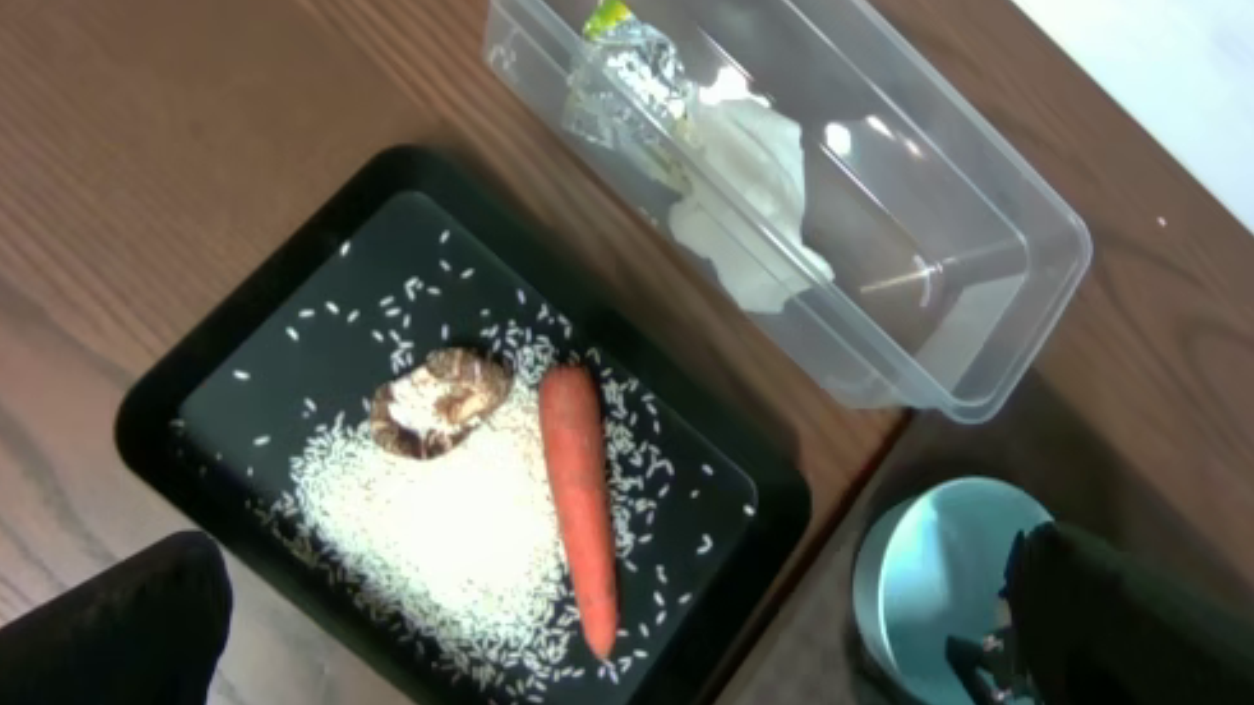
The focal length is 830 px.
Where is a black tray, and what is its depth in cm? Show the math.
Location: (197, 412)
Edges: (248, 280), (714, 663)
Apparent span = sqrt((714 - 248)^2 + (663 - 280)^2) = 603 px
Physical span ≈ 28.6 cm
Distance from the camera = focal length * physical span / apparent span = 830 * 28.6 / 603 = 39.4 cm
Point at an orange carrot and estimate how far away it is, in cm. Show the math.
Location: (573, 427)
Edges: (563, 365), (604, 656)
Apparent span = sqrt((604 - 563)^2 + (656 - 365)^2) = 294 px
Physical span ≈ 13.6 cm
Distance from the camera = focal length * physical span / apparent span = 830 * 13.6 / 294 = 38.4 cm
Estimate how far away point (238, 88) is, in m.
0.411
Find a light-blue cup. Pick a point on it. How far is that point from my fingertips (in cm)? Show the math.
Where the fingertips would meet: pixel (613, 570), depth ≈ 9.5 cm
Light-blue cup: pixel (930, 568), depth ≈ 44.3 cm
Ahead = object depth - fingertip depth = 44.3 - 9.5 = 34.8 cm
Right of the fingertips ≈ 16.7 cm
Down from the fingertips ≈ 12.3 cm
Straight-line distance = sqrt(ahead^2 + right^2 + down^2) = sqrt(34.8^2 + 16.7^2 + 12.3^2) = 40.5 cm
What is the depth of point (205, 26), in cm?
41.4
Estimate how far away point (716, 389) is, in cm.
44.5
